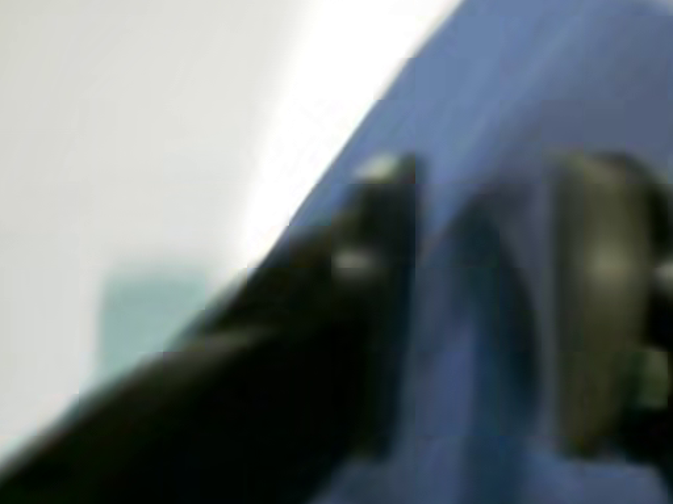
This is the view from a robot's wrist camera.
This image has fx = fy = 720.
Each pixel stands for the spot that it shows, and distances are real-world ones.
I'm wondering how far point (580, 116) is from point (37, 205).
0.137 m
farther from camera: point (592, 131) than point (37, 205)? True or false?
false
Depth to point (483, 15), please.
0.180 m
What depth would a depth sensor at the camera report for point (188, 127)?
0.193 m
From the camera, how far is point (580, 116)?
0.169 m
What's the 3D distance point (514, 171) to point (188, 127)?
0.082 m
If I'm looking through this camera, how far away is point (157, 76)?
0.196 m
